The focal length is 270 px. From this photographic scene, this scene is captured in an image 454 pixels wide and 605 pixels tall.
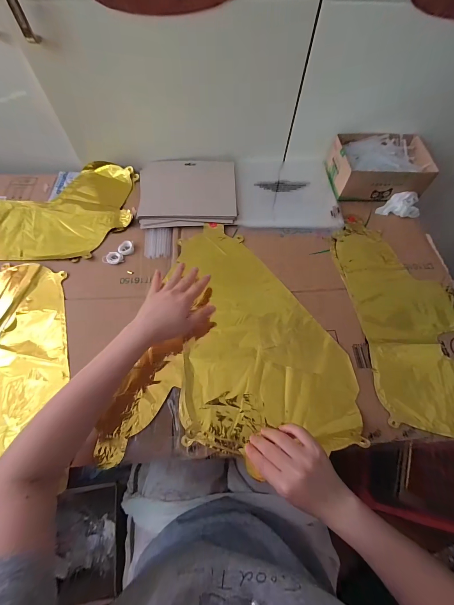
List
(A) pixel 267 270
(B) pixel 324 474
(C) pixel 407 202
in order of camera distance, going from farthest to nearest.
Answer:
(C) pixel 407 202 > (A) pixel 267 270 > (B) pixel 324 474

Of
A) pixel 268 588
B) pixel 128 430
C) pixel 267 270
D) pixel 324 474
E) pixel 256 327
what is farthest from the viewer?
pixel 267 270

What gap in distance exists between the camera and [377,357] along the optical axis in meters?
0.432

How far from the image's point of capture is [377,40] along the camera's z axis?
0.460m

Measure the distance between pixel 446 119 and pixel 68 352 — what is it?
37.27 inches

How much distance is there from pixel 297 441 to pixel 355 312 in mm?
237

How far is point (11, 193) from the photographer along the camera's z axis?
56.6 centimetres

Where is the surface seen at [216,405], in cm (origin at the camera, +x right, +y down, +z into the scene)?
(-1.5, 15.4, 40.1)

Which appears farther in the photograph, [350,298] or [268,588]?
[350,298]

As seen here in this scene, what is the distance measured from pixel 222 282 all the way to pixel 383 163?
1.351 ft

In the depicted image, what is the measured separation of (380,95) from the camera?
53.4cm

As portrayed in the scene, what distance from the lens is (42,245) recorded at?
20.35 inches

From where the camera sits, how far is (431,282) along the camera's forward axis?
1.596 feet

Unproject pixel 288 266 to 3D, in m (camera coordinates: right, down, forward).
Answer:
(0.114, -0.067, 0.503)

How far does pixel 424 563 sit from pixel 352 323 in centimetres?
29.9

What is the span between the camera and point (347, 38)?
18.24 inches

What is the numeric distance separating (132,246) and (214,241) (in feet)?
0.515

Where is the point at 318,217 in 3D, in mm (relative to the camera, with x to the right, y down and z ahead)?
(223, -207, 658)

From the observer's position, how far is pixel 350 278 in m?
0.497

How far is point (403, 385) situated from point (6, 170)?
1.250 meters

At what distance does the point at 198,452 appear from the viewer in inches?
14.83

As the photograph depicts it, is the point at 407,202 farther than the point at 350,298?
Yes

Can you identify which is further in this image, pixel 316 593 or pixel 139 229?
pixel 139 229
